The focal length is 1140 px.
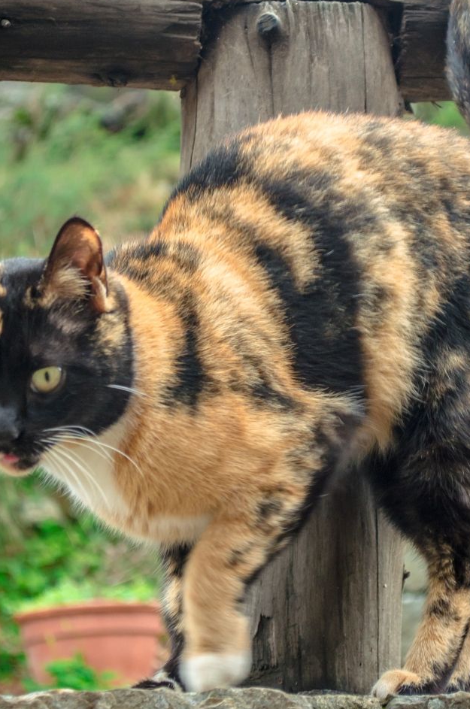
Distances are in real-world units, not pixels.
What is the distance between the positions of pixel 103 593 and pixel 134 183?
3038 millimetres

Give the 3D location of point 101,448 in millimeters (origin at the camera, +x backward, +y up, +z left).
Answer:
(-2288, -187, 267)

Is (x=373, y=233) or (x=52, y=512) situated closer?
(x=373, y=233)

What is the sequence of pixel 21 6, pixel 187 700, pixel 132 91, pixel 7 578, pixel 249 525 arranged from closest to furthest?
pixel 187 700 < pixel 249 525 < pixel 21 6 < pixel 7 578 < pixel 132 91

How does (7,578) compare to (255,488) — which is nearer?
(255,488)

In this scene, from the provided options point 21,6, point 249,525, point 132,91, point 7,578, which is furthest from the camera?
point 132,91

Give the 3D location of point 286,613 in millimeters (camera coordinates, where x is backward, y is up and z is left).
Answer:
(-2539, -571, -115)

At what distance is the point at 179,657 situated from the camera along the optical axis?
2.36 meters

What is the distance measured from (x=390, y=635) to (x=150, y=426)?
82cm

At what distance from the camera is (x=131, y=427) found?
7.41 feet

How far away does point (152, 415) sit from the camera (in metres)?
2.22

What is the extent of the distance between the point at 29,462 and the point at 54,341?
0.24 m

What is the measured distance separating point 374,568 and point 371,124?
1.01m

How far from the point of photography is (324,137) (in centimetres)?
249

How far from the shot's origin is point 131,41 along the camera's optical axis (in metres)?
2.68

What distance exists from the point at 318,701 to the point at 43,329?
86cm

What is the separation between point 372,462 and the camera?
8.33 feet

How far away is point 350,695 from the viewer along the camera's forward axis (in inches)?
85.8

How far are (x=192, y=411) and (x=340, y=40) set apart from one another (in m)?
1.09

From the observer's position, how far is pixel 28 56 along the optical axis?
8.87ft

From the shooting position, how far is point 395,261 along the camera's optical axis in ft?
7.77

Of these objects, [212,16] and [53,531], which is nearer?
[212,16]

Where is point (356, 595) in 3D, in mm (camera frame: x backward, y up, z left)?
(-2578, -539, -273)
